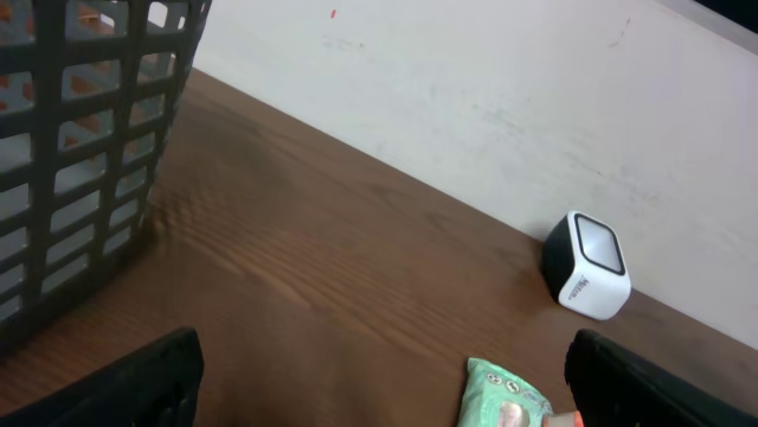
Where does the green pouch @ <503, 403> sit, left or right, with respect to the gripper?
Right
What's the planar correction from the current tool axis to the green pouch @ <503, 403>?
3.6 inches right, 7.1 inches down
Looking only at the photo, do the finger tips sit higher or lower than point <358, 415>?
Higher
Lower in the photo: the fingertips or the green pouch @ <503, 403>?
The green pouch @ <503, 403>
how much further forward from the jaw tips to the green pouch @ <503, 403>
4.8 inches
